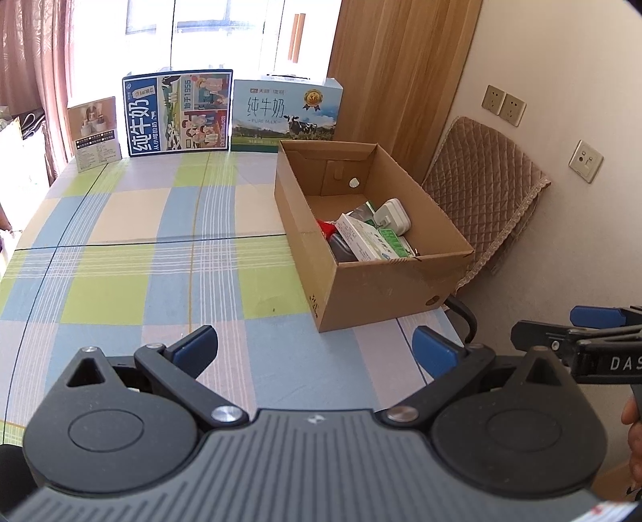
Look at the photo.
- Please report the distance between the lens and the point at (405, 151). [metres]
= 1.041
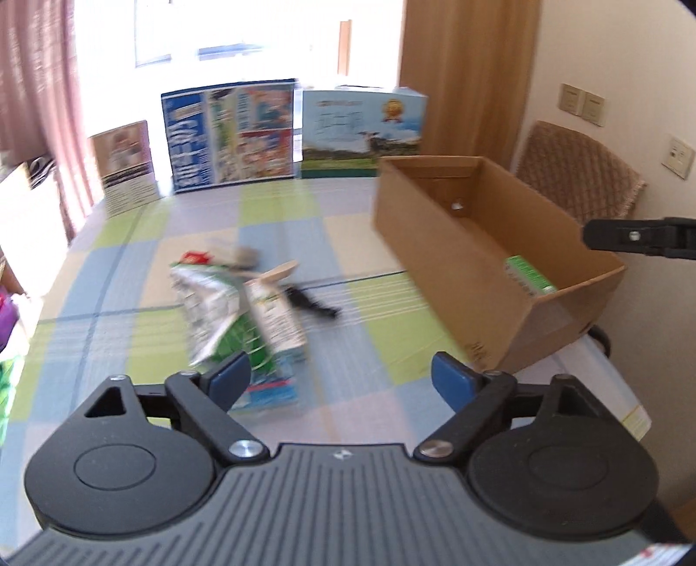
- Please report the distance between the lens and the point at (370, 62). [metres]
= 0.814
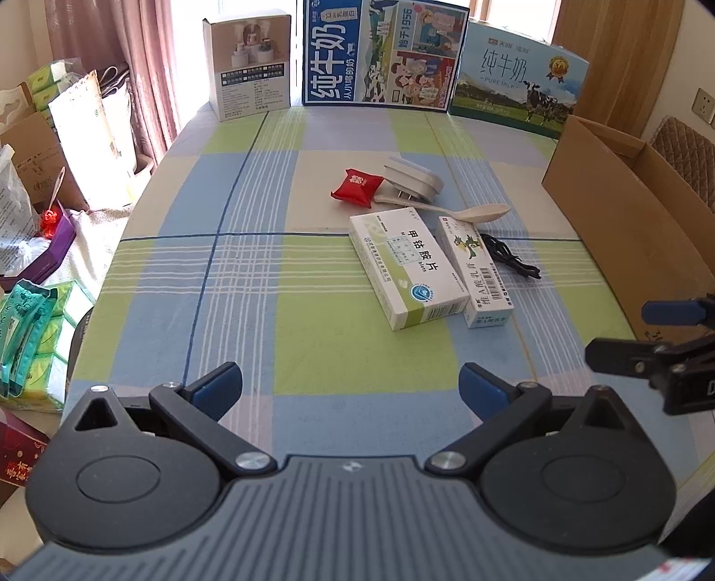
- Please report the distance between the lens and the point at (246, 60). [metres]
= 0.430
